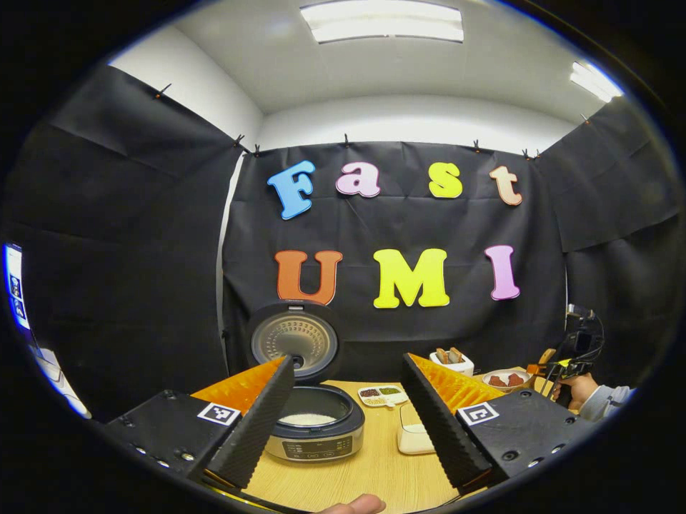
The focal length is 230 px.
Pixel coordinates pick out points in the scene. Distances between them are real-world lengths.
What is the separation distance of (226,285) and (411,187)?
3.476 feet

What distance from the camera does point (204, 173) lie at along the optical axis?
2.929 feet

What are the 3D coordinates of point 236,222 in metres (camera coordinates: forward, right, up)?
(1.074, -0.552, 0.203)

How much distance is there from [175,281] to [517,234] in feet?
5.09

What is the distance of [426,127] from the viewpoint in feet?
3.89

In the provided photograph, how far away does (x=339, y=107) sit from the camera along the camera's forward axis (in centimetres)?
147.1

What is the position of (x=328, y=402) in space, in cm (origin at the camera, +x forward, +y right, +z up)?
(42.7, -3.9, -38.1)

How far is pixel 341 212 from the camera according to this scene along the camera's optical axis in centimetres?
105.9

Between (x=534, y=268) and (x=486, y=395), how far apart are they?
1.06 metres

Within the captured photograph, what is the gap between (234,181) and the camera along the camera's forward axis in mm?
1135

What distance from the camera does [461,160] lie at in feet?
3.37

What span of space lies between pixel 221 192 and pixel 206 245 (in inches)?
12.65

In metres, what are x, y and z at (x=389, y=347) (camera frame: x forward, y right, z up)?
(0.886, 0.192, -0.437)

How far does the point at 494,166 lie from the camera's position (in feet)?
3.15

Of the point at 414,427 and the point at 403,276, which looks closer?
the point at 414,427

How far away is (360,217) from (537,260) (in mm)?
885

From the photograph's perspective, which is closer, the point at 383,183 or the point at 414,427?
the point at 414,427

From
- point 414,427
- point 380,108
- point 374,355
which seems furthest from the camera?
point 380,108

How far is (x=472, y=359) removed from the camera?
77.7 cm

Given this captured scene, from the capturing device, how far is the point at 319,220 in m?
1.06

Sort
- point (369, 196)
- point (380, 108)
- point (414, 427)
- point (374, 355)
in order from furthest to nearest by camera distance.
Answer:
point (380, 108) > point (369, 196) > point (374, 355) > point (414, 427)

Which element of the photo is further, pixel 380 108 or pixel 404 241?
pixel 380 108

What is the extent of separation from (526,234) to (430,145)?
75.2 cm
